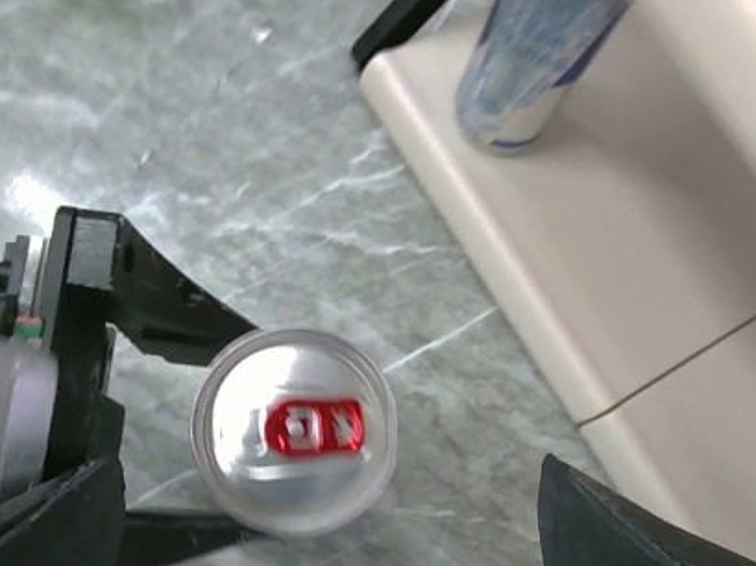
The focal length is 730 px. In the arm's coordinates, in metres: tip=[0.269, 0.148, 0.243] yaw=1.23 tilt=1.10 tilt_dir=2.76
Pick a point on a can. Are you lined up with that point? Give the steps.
Can: pixel (294, 407)
Spot straight below the gripper: (323, 490)
Error right in the image ≈ -0.007 m
Error up in the image ≈ 0.020 m
Image right, in the arm's axes = (cos(yaw), sin(yaw)) = (cos(1.23), sin(1.23)) = (0.334, 0.942)
Image up, in the arm's axes = (-sin(yaw), cos(yaw)) = (-0.942, 0.334)
Move = error right × image right + error up × image up = -0.007 × (0.334, 0.942) + 0.020 × (-0.942, 0.334) = (-0.021, 0.000) m
Target = tip + move = (0.269, 0.148) + (-0.021, 0.000) = (0.248, 0.148) m
Distance to move = √((-0.021)² + 0.000²) = 0.021 m
Lined up (within 0.02 m)? 0.021 ≥ 0.02, so no
